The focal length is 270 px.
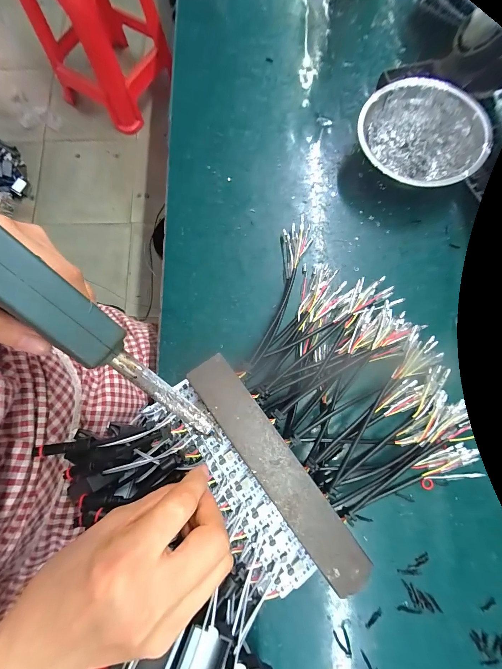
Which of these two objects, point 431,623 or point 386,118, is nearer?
point 431,623

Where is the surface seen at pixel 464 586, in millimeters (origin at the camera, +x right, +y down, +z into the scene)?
(183, 217, 227)

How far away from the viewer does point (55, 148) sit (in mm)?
1155

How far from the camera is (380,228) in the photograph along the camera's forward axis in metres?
0.297

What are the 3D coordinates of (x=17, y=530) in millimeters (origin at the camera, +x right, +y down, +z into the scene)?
(-209, 176, 229)

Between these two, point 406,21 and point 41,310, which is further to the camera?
point 406,21

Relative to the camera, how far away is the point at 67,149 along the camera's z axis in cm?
114.4

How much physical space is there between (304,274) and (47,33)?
1.418m

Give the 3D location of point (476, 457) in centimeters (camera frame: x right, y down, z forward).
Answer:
(20.6, 11.4, 24.7)

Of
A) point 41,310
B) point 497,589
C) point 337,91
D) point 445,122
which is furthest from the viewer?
point 337,91

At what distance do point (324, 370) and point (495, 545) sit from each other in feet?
0.700

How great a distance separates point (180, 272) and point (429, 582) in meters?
0.368

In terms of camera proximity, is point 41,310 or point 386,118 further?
point 386,118

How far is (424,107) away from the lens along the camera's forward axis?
0.993ft

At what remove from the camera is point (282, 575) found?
20.4 centimetres

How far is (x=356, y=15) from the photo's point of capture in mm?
356

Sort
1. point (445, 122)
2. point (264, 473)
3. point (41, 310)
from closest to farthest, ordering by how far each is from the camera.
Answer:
point (41, 310) < point (264, 473) < point (445, 122)

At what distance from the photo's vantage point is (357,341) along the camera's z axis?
0.844 ft

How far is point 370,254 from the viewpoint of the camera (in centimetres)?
29.3

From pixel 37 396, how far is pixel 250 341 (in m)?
0.214

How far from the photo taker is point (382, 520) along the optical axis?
0.782ft

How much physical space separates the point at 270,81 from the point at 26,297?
37.6cm

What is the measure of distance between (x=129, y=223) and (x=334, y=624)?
4.078 feet
